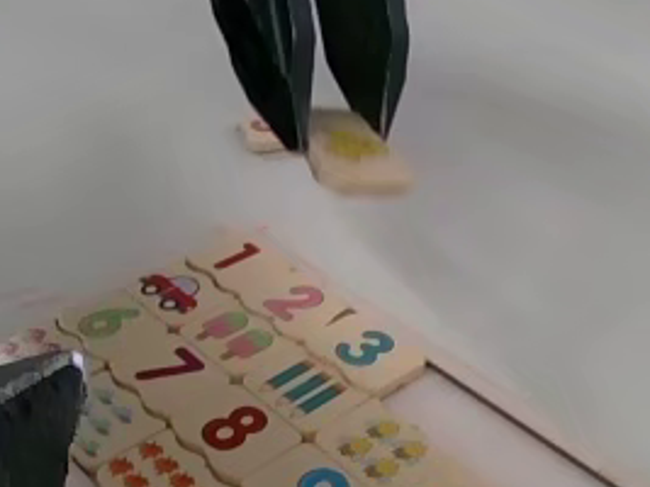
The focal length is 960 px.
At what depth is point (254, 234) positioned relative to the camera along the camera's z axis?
15.08 inches

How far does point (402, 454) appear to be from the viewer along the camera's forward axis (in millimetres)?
279

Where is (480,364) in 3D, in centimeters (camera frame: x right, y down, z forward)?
(5.2, 4.1, 31.8)

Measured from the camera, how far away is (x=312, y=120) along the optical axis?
0.26 metres

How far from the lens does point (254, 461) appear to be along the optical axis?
0.912ft

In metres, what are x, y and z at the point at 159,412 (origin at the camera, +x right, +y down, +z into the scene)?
(-0.052, 0.054, 0.296)

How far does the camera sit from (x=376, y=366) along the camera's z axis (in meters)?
0.31

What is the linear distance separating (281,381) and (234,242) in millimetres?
85

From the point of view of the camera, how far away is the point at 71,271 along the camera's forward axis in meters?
0.37

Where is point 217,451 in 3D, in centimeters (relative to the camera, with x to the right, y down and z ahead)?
(-3.2, 6.3, 28.1)

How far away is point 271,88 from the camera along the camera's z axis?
248 millimetres

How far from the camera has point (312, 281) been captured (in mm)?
355

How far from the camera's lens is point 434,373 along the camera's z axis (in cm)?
31.3
